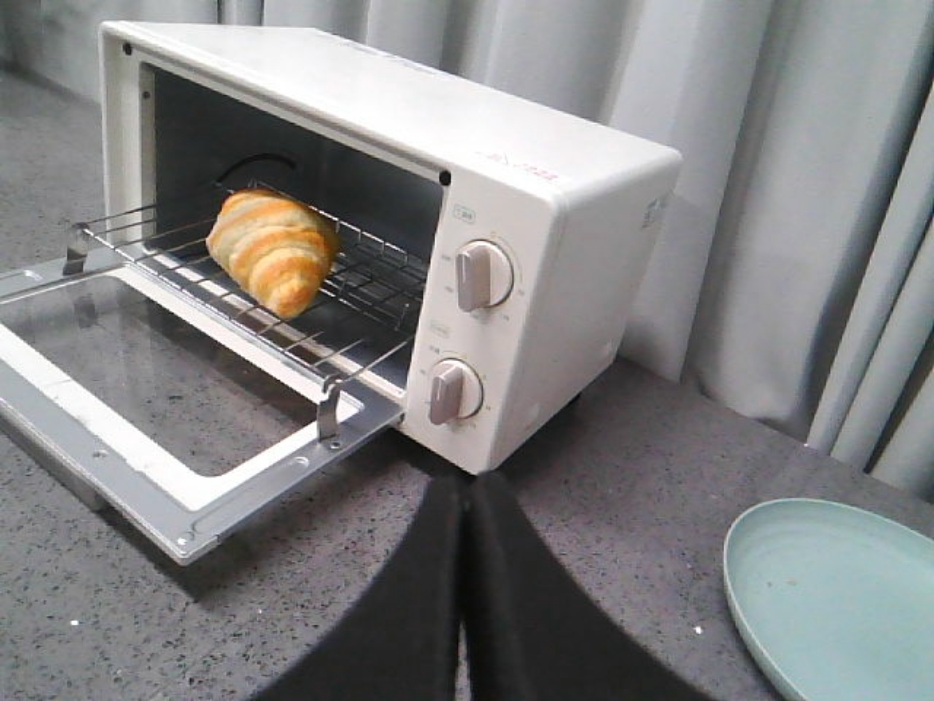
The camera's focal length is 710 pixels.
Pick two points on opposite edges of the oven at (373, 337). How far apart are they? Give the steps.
Real size ~ 40.0 cm
Opposite edges: (69, 236), (566, 402)
Size in pixels = sqrt((566 - 69)**2 + (402 - 236)**2) = 524 px
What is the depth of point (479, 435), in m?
0.430
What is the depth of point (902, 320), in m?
0.558
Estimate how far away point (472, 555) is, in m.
0.091
